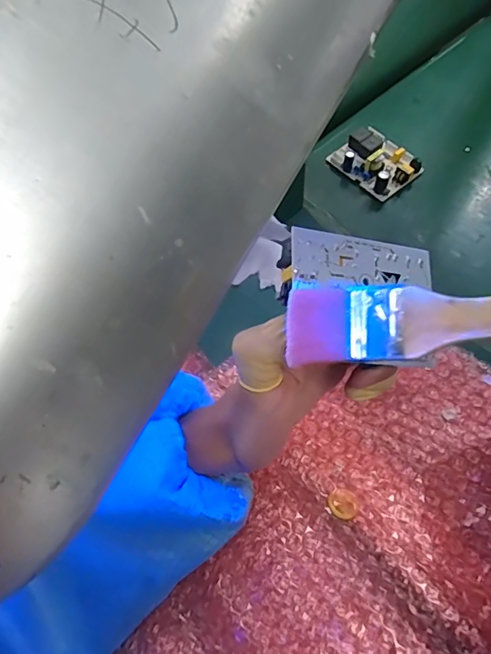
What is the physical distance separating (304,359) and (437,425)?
186 millimetres

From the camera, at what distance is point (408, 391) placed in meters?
0.353

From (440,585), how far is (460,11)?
0.707 m

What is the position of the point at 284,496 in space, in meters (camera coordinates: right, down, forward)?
(0.027, 0.119, 0.332)

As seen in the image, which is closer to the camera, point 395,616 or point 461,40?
point 395,616

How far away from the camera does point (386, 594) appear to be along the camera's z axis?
0.298 meters

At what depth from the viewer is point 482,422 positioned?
1.106 ft

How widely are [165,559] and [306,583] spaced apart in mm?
99

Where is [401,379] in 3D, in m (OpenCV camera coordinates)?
(0.118, 0.040, 0.356)

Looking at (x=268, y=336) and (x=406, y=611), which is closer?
(x=268, y=336)

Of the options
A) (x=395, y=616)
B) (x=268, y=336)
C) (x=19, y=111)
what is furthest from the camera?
(x=395, y=616)

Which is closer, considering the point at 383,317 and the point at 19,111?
the point at 19,111

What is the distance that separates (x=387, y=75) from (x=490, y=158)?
0.559 feet

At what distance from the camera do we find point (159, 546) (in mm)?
262

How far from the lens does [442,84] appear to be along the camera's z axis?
55.8cm

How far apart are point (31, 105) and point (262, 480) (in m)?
0.285

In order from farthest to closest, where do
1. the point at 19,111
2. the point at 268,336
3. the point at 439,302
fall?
the point at 268,336 > the point at 439,302 > the point at 19,111

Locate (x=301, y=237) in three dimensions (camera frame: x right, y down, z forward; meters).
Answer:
(0.026, -0.042, 0.222)

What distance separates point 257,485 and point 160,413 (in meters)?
0.106

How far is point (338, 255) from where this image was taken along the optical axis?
22.8cm

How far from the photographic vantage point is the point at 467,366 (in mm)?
356

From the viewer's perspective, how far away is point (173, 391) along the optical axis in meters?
0.286

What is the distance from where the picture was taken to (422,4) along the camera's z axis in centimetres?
64.4
